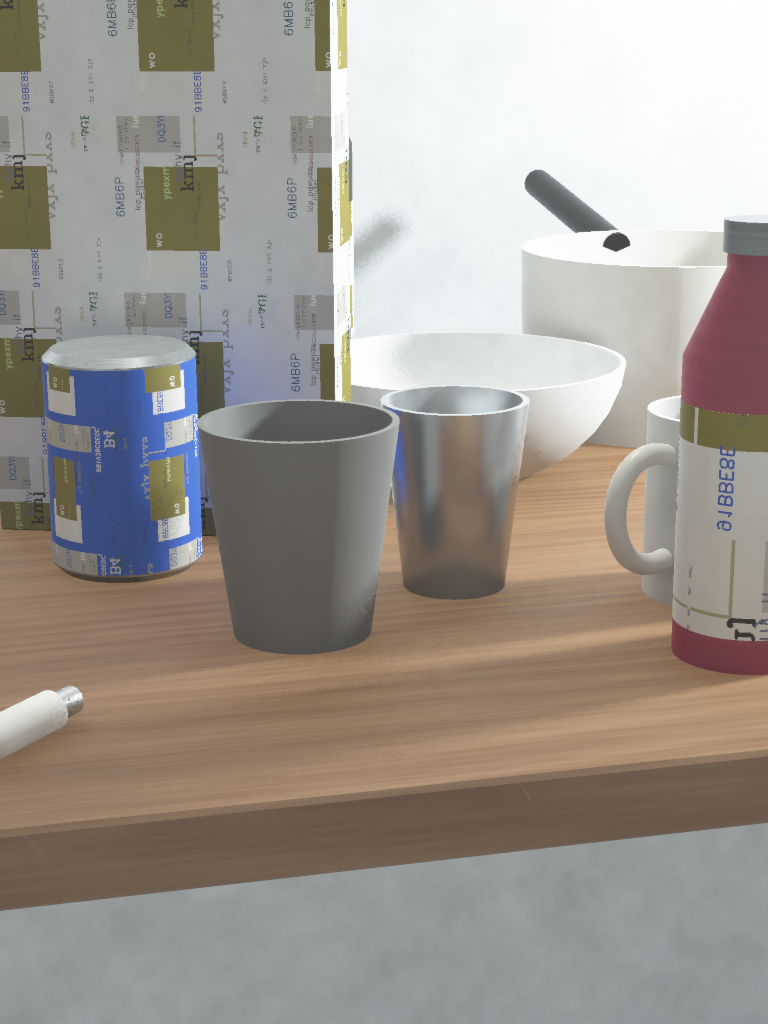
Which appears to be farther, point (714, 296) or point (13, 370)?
point (13, 370)

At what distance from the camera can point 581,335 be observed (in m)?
1.129

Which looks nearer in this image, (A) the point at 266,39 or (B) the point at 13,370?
(A) the point at 266,39

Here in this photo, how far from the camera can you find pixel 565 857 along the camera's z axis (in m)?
1.717

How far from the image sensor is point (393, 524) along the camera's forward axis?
0.962 meters

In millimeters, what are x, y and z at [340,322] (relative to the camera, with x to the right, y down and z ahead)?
(-22, -98, 922)

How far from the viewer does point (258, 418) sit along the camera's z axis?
805 mm

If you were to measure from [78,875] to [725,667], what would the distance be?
0.933ft

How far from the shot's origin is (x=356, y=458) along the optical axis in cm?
73.9

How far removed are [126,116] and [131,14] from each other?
0.161 ft

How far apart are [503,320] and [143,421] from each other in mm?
762

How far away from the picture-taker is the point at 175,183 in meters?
0.894

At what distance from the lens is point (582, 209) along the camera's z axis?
4.355ft

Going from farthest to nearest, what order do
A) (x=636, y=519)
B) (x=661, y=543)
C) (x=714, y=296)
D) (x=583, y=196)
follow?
(x=583, y=196) > (x=636, y=519) > (x=661, y=543) > (x=714, y=296)

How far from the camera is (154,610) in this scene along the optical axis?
2.706ft

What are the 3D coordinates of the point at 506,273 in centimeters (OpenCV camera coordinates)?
(10.6, -20.7, 155.2)

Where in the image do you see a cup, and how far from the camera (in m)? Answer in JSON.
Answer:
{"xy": [456, 486], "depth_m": 0.816}

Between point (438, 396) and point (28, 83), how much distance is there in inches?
10.18
